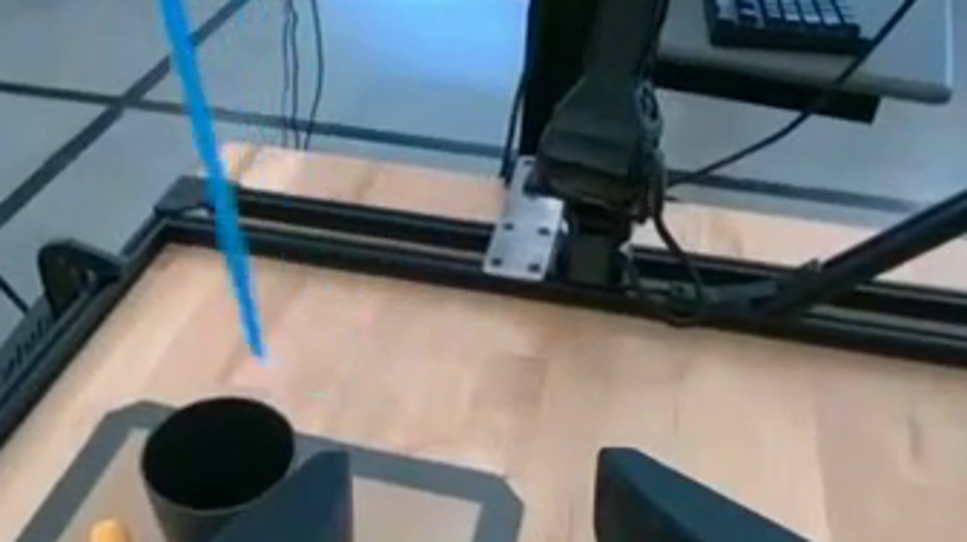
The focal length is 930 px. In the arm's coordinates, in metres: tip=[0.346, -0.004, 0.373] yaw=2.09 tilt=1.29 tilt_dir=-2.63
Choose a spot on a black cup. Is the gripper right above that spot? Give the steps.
Black cup: pixel (219, 460)
Going straight down, the gripper lands: below the image
Error right in the image ≈ -0.091 m
Error up in the image ≈ 0.276 m
Image right, in the arm's axes = (cos(yaw), sin(yaw)) = (cos(2.09), sin(2.09)) = (-0.496, 0.868)
Image up, in the arm's axes = (-sin(yaw), cos(yaw)) = (-0.868, -0.496)
Move = error right × image right + error up × image up = -0.091 × (-0.496, 0.868) + 0.276 × (-0.868, -0.496) = (-0.194, -0.216) m
New position = tip + move = (0.346, -0.004) + (-0.194, -0.216) = (0.152, -0.220) m
Distance to move = √((-0.194)² + (-0.216)²) = 0.290 m
Lined up (within 0.02 m)? 0.290 ≥ 0.02, so no
